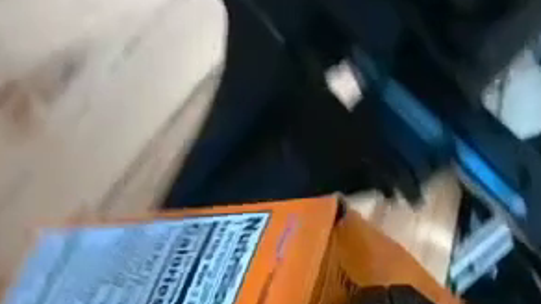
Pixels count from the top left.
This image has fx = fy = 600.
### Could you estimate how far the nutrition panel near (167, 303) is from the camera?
It's 0.114m away.

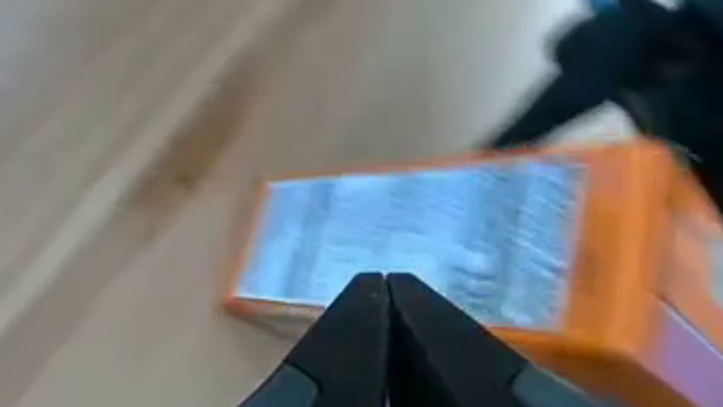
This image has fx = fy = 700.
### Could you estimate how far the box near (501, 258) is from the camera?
It's 0.140m away.

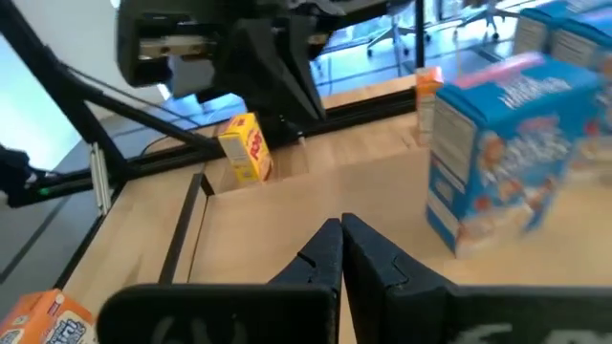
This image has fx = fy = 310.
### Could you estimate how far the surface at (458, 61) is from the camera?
It's 2.822m away.

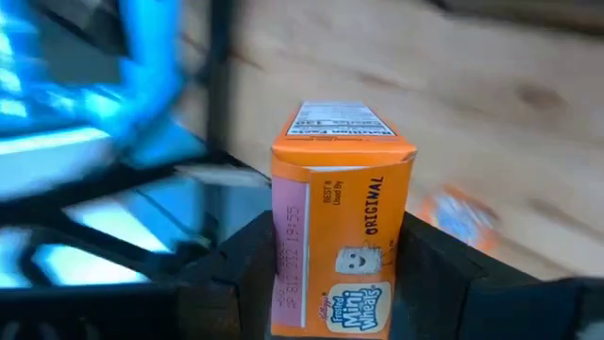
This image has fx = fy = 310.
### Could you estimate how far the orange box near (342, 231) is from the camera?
It's 0.087m away.

